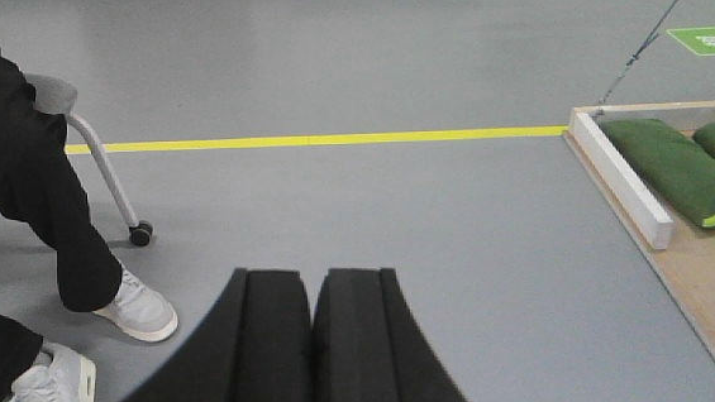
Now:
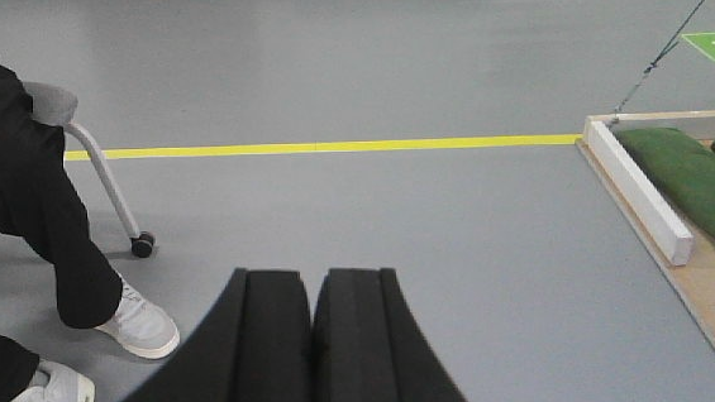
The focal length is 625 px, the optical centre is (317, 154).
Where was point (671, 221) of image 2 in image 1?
[652, 207]
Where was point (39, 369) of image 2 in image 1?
[43, 350]
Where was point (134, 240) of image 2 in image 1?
[133, 229]
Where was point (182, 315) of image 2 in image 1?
[180, 300]
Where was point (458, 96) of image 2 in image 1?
[449, 90]
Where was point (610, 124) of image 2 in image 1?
[595, 115]
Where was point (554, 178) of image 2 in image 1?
[541, 168]
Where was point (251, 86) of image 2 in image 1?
[246, 82]
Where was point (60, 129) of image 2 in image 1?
[61, 117]
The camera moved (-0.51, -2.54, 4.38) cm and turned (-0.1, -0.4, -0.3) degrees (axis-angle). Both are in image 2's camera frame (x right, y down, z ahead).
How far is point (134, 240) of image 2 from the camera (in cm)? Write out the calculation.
Same point in image 1: (133, 229)
Lens distortion: small
Corrected for the turn = (133, 229) rotated by (0.1, 0.4, 0.3) degrees = (137, 227)
Disparity in y = 227 - 240 = -13 px
Pixels from centre = 227 - 154 = 73 px
Depth = (focal length * move down - pixels from centre * move ahead) / disparity = (625 * (-2.54) - 73 * 4.38) / (-13) = (-1587.5 - 319.74) / (-13) = -1907.24 / (-13) = 146.7 cm
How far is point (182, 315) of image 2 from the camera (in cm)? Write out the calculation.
Same point in image 1: (180, 300)
Lens distortion: small
Corrected for the turn = (180, 300) rotated by (0.1, 0.4, 0.3) degrees = (184, 298)
Disparity in y = 298 - 315 = -17 px
Pixels from centre = 298 - 154 = 144 px
Depth = (focal length * move down - pixels from centre * move ahead) / disparity = (625 * (-2.54) - 144 * 4.38) / (-17) = (-1587.5 - 630.72) / (-17) = -2218.22 / (-17) = 130.5 cm
